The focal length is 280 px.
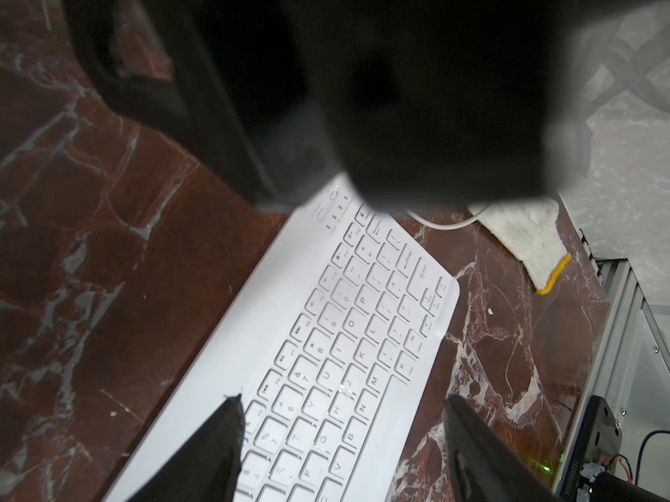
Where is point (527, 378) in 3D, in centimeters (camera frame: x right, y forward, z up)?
(19.3, 27.7, -12.0)

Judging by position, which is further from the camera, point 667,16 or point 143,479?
point 667,16

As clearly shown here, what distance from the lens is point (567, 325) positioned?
32.3 centimetres

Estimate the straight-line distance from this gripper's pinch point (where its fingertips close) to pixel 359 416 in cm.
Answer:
10.3

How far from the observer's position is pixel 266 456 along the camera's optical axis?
0.517 feet

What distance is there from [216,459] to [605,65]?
494 millimetres

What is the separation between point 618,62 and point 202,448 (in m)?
0.493

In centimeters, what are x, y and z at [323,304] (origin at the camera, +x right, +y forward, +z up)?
(-0.7, 18.2, -3.2)

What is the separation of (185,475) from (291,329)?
107mm

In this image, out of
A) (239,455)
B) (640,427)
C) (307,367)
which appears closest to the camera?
(239,455)

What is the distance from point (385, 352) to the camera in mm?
197

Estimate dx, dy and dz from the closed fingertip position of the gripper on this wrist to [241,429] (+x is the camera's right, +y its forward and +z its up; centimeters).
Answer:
(-3.4, -0.2, -0.5)

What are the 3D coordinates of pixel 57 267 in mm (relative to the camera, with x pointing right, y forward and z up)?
(-123, 128, -7)

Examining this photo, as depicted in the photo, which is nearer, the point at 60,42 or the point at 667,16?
the point at 60,42

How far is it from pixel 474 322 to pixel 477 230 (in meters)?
0.080

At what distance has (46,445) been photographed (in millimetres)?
121

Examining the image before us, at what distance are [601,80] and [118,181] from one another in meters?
0.491

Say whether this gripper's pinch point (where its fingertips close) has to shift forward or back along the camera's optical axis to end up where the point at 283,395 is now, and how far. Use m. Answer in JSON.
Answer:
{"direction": "forward", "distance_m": 0.068}

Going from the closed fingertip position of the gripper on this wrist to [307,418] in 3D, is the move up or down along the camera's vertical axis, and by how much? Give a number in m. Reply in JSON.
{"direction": "down", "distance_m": 0.044}

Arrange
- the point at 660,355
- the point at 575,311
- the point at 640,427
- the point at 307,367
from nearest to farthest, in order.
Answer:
the point at 307,367, the point at 575,311, the point at 640,427, the point at 660,355

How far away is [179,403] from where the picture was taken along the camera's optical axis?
0.142m

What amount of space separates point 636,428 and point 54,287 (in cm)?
61.9

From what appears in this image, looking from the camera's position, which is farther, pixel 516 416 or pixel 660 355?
pixel 660 355

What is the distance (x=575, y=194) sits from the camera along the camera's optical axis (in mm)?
414

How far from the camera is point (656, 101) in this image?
30.5cm

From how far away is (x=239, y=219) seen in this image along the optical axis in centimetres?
16.6

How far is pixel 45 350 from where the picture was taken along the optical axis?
0.124 metres
